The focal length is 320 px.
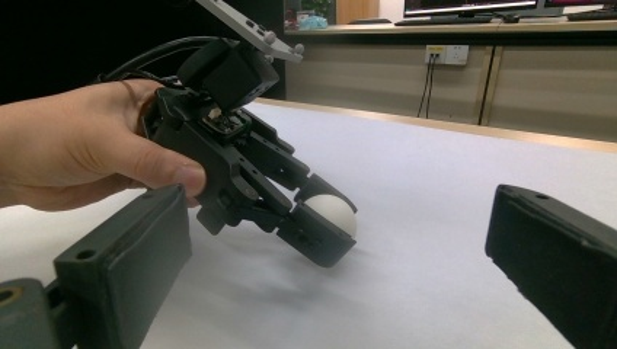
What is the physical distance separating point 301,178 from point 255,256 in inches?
2.57

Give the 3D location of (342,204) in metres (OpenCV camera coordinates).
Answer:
(0.022, 0.019, 0.197)

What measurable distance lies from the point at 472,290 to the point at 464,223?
0.070 metres

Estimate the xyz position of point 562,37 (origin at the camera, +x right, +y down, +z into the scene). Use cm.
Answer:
(97.8, -52.7, 120.7)

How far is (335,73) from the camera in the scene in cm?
183.0

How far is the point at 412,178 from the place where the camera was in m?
0.315

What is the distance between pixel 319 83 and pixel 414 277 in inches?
71.93

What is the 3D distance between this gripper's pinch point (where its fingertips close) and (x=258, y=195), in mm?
53

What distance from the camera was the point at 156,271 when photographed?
2.91 inches

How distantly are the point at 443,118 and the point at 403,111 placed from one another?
0.664ft

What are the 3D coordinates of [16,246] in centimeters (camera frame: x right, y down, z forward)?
(-23.3, 5.8, 25.1)

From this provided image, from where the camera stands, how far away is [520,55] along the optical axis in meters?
1.306

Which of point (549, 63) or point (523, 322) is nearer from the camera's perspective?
point (523, 322)

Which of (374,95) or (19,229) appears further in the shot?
(374,95)

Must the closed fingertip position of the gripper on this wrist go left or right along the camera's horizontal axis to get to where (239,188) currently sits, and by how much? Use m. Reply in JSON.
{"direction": "left", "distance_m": 0.041}

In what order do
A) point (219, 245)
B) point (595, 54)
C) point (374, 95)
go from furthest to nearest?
point (374, 95)
point (595, 54)
point (219, 245)

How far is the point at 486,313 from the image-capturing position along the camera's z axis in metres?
0.173

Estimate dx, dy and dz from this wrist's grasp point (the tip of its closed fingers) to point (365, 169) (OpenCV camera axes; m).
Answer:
(0.053, -0.012, 0.226)

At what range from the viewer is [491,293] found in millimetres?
185

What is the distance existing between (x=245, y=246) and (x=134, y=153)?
0.111 meters

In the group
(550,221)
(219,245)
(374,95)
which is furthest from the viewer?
(374,95)

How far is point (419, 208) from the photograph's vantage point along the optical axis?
266 millimetres

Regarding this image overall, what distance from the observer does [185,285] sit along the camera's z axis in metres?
0.204

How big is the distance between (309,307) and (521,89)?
1541 mm

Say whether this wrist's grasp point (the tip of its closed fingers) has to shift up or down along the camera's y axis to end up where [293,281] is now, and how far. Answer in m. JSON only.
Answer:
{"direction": "down", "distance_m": 0.062}

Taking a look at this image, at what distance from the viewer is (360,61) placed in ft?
5.623

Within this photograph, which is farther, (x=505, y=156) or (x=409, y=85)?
(x=409, y=85)
